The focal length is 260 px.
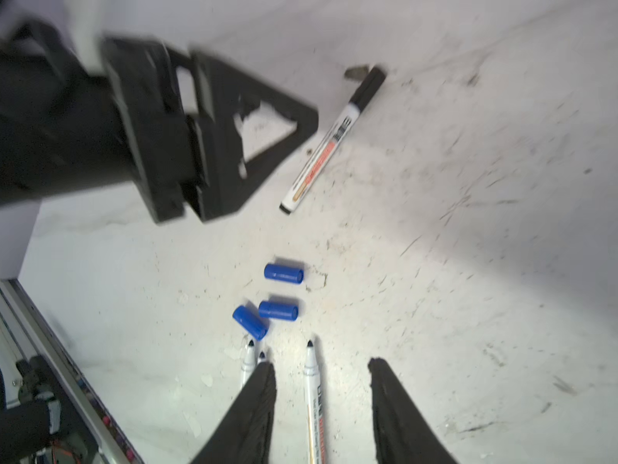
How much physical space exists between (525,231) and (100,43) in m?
0.235

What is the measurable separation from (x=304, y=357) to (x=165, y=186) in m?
0.174

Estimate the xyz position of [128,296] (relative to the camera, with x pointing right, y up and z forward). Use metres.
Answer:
(-0.229, -0.076, 0.344)

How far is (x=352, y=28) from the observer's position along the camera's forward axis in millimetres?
230

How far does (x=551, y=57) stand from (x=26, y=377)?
2.260 feet

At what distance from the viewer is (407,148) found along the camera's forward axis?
20.0 centimetres

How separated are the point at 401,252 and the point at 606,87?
0.155 meters

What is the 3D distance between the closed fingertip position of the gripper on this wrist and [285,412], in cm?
16.9

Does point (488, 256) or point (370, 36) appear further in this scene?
point (370, 36)

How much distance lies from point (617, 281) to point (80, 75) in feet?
0.931

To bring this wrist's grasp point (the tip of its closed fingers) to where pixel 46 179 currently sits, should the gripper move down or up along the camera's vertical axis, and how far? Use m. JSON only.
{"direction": "up", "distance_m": 0.068}

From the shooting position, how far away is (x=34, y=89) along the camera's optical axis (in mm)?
99

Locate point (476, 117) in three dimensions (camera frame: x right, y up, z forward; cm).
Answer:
(12.1, 7.7, 18.0)

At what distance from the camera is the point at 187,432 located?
27.8 cm

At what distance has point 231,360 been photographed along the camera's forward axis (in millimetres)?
262

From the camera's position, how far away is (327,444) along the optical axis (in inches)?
8.32

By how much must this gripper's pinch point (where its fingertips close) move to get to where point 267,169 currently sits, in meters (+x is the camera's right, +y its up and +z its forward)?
(-0.025, 0.080, 0.047)

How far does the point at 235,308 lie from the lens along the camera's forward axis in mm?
265

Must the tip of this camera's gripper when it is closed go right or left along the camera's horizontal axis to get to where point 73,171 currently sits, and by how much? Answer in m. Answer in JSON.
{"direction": "left", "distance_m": 0.100}

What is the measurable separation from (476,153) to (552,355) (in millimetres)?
128

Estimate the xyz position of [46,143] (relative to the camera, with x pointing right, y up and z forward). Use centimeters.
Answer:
(-10.0, 3.2, 10.2)

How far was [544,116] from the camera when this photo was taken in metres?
0.162

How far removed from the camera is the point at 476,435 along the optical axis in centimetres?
16.7

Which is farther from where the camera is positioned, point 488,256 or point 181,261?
point 181,261

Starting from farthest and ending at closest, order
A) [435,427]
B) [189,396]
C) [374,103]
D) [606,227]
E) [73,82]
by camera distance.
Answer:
1. [189,396]
2. [374,103]
3. [435,427]
4. [606,227]
5. [73,82]

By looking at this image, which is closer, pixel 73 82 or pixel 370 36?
pixel 73 82

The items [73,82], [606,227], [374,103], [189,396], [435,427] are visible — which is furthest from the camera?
[189,396]
